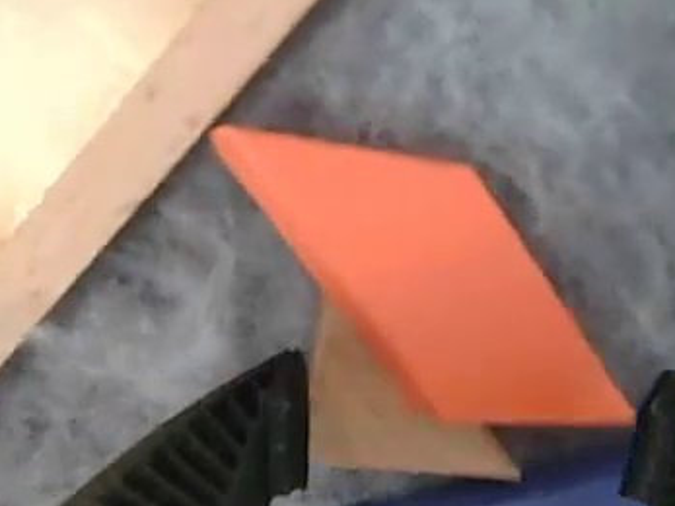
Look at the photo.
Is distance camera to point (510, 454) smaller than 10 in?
yes

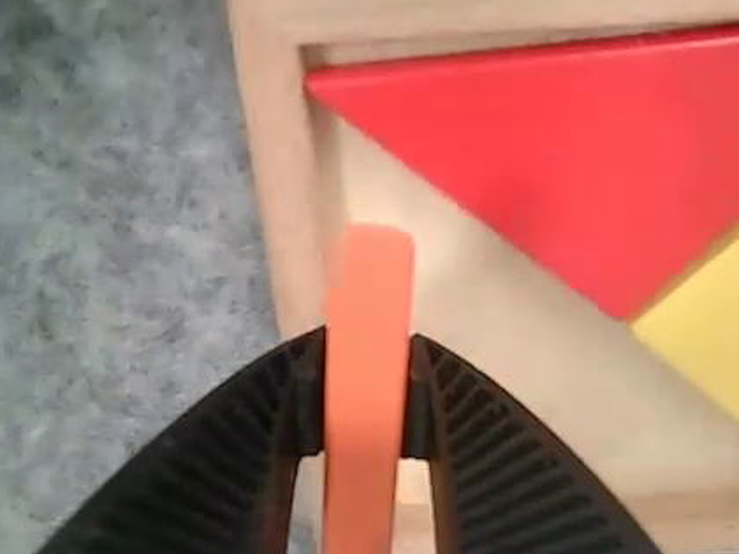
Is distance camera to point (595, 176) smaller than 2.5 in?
no

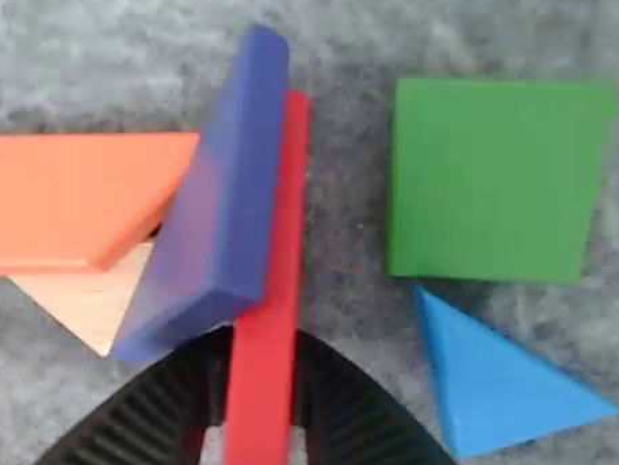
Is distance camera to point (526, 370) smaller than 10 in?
yes

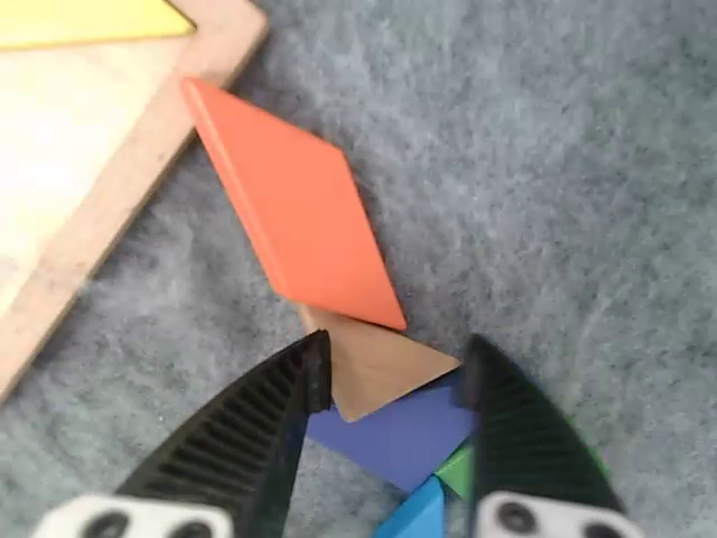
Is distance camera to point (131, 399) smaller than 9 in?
yes

